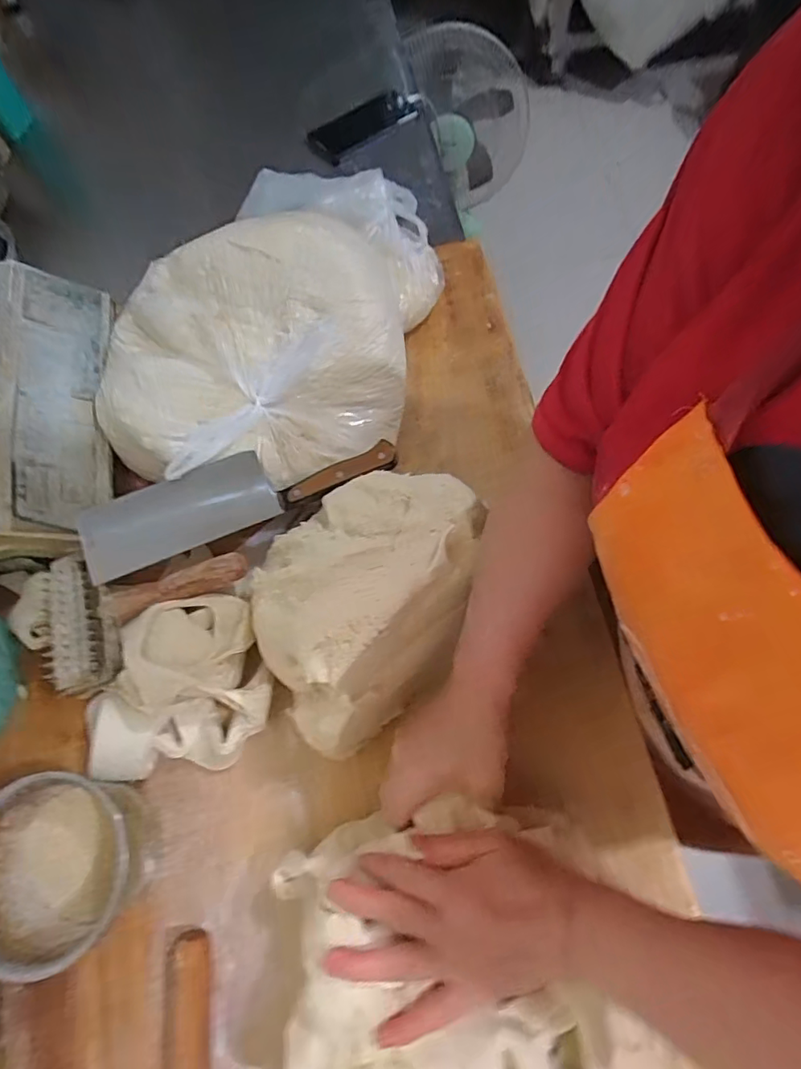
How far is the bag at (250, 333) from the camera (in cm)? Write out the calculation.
Endpoints: (106, 357), (406, 357)
Real size ≈ 30.3 cm
Size in the image = 406 - 106 = 300 px
Focal length ≈ 530 px
Distance = focal length · real size / size in the image = 530 · 30.3 / 300 = 53.5 cm
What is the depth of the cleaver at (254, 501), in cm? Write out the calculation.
Endpoints: (83, 552), (391, 443)
Real size ≈ 31.5 cm
Size in the image = √((391 - 83)² + (552 - 443)²) = 327 px
Distance = focal length · real size / size in the image = 530 · 31.5 / 327 = 51.1 cm
